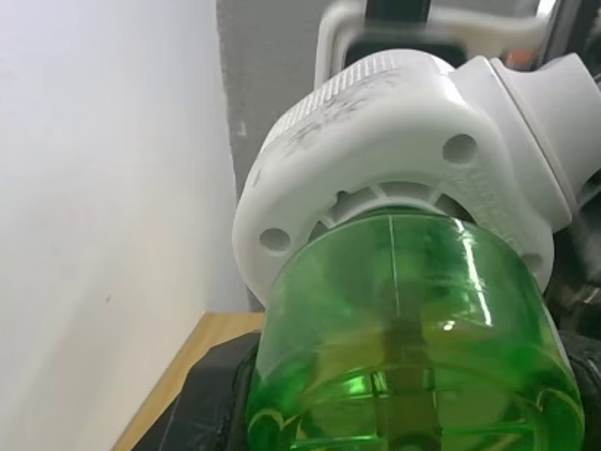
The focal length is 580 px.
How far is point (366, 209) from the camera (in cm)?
9.7
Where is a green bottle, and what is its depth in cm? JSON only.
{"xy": [416, 413], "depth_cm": 6.9}
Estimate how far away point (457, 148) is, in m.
0.093
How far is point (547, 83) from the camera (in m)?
0.101
